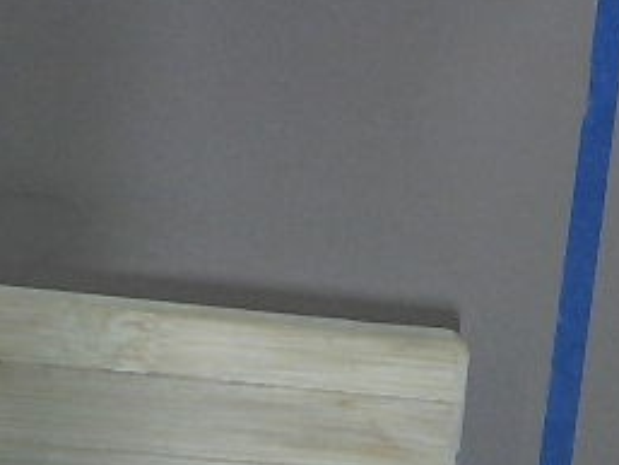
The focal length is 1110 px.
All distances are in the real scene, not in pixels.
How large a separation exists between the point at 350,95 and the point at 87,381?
114 mm

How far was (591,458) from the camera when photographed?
14.18 inches

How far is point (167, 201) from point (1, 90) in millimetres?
60

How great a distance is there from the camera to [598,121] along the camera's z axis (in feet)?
1.130

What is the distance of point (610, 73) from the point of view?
343 millimetres

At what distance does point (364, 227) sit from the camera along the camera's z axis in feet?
1.121

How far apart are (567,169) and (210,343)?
12.0 cm

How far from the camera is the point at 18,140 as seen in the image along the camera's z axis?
32.7cm

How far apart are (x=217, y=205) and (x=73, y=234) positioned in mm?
44

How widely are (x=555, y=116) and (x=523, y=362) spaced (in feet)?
0.248

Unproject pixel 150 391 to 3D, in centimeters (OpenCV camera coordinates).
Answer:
(-4.6, 4.5, 32.5)

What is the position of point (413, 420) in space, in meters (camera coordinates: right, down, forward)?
(0.030, 0.054, 0.335)

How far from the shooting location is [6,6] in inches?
12.64

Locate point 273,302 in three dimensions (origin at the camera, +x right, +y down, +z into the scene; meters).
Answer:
(-0.011, 0.021, 0.342)

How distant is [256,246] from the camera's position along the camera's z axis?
339mm

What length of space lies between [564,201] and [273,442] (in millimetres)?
114

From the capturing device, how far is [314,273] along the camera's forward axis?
1.122 feet

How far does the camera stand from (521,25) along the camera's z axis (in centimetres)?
33.7
